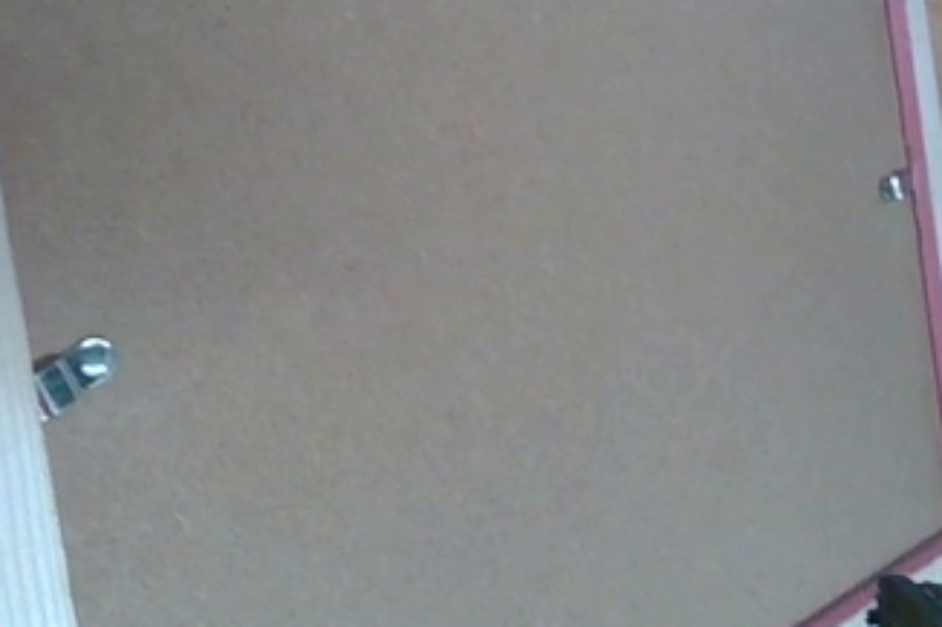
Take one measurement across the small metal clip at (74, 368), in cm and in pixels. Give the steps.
Actual span ≈ 1.6 cm
Edge pixels: (38, 395), (111, 343)
Span in the image = √((111 − 38)² + (395 − 343)²) = 90 px
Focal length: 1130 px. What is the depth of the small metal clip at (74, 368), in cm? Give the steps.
Distance from the camera = focal length × actual span / span in the image = 1130 × 1.6 / 90 = 20.1 cm
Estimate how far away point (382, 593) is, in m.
0.244
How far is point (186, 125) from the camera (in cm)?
22.1
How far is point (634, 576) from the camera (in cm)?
29.2
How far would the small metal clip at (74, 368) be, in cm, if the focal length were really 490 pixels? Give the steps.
Distance from the camera = focal length × actual span / span in the image = 490 × 1.6 / 90 = 8.7 cm
